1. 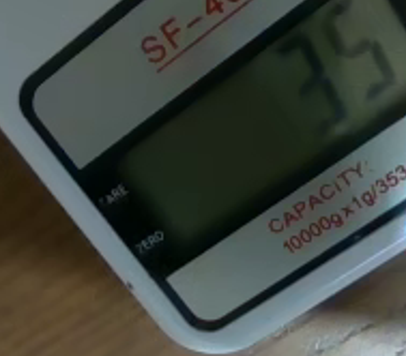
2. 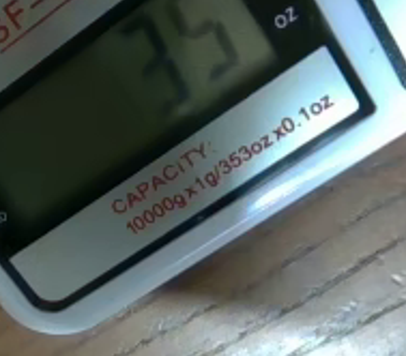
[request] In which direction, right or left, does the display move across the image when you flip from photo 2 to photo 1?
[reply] Right.
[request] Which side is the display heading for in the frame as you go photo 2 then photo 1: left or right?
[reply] Right.
